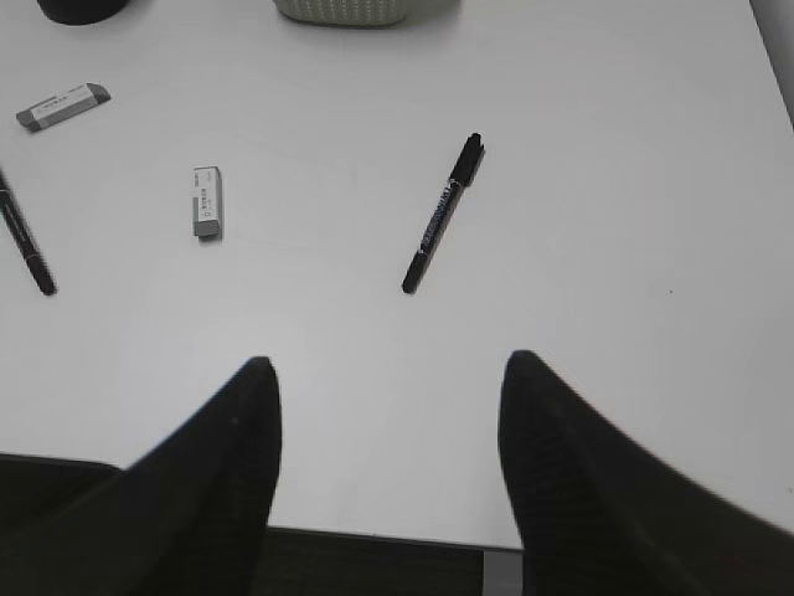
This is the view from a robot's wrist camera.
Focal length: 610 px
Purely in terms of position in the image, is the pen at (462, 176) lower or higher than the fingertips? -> In the image, the pen at (462, 176) appears higher than the fingertips.
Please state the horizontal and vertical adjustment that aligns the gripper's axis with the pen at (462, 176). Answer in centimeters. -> To center the pen at (462, 176) on the tool axis, the gripper moves 5.2 cm right and 3.8 cm down.
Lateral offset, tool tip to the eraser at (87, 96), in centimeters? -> 21.7 cm left to line up with the eraser at (87, 96).
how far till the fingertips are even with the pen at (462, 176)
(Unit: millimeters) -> 304 mm or so.
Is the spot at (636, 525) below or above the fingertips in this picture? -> In the picture, the spot at (636, 525) is below the fingertips.
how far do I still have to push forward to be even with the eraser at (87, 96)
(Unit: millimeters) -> The eraser at (87, 96) is 371 mm ahead.
